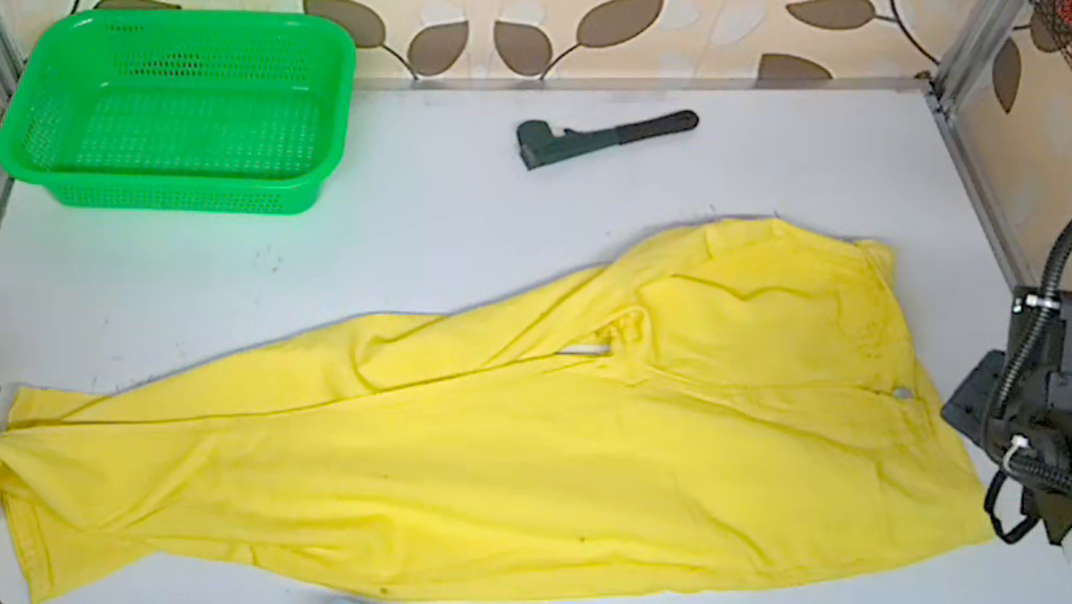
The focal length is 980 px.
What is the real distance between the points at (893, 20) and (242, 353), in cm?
86.3
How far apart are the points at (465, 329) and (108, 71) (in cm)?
56.3
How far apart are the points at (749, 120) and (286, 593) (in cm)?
76.1
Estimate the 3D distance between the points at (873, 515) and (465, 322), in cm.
40.7
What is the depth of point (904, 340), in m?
0.953
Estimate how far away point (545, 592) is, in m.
0.843
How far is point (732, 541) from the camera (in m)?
0.866
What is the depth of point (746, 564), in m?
0.856
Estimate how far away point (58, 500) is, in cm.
83.9
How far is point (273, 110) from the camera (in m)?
1.201
